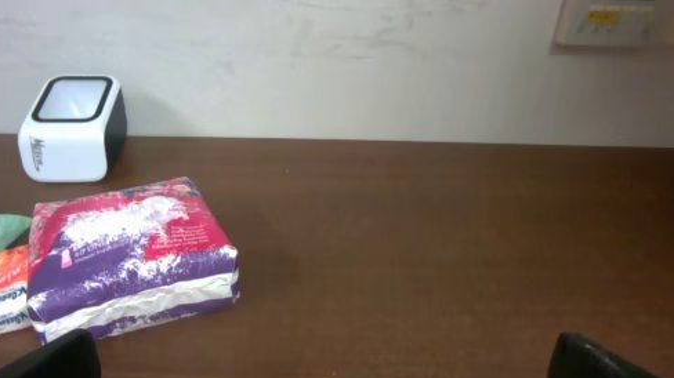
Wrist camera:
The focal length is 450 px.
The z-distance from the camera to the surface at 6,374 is 7.0 cm.
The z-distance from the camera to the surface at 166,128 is 60.3 cm.
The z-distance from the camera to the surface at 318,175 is 52.6 cm.
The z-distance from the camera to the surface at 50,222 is 31.7 cm.
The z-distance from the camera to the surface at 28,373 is 7.2 cm.
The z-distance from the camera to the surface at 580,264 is 40.6 cm.
